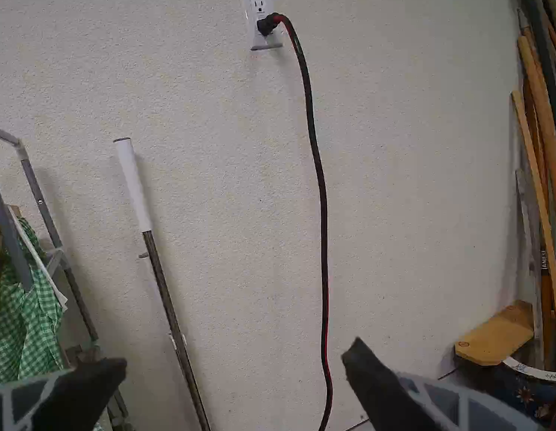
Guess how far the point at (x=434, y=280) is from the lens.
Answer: 978 mm
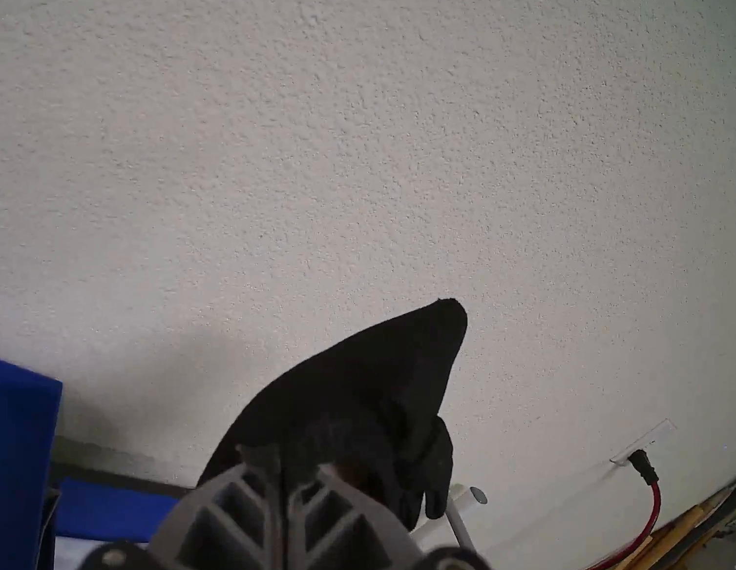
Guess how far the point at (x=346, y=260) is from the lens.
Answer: 345 mm
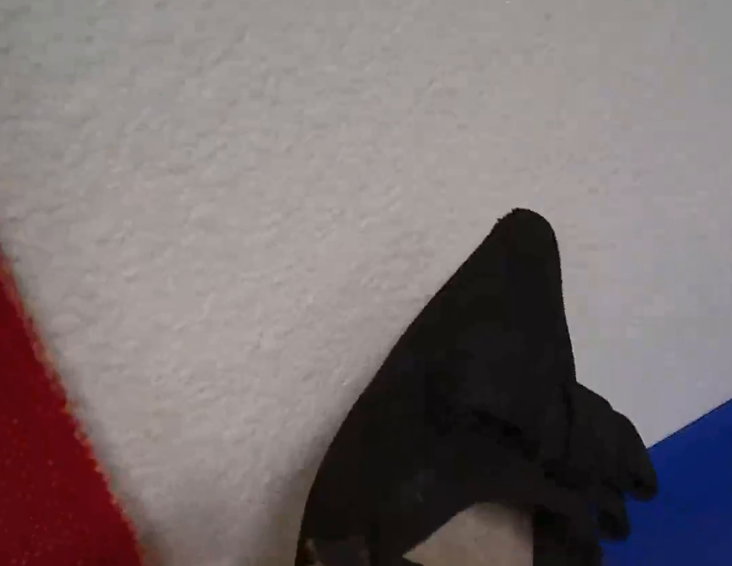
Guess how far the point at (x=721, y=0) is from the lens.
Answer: 223 mm
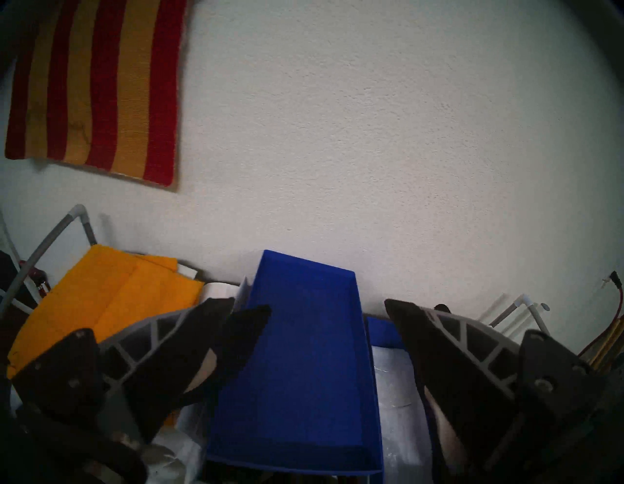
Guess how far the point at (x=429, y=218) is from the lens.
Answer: 370 mm
